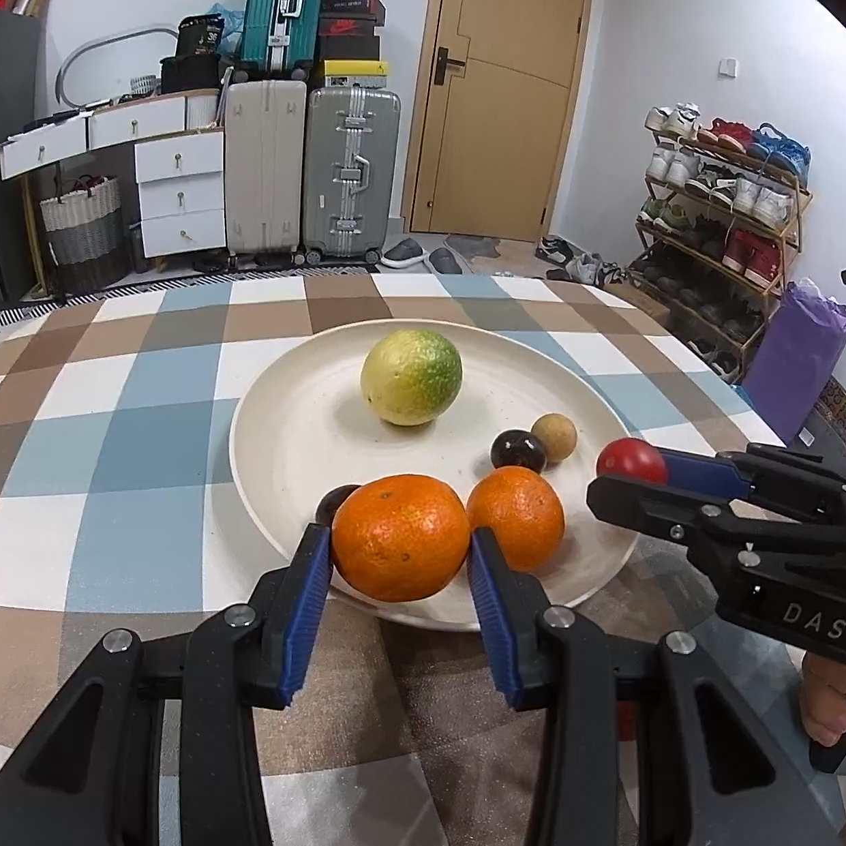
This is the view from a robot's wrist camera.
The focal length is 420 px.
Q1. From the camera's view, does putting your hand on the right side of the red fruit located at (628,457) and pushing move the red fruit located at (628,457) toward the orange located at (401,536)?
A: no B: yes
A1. B

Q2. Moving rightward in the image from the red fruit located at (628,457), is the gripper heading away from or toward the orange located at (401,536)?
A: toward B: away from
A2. B

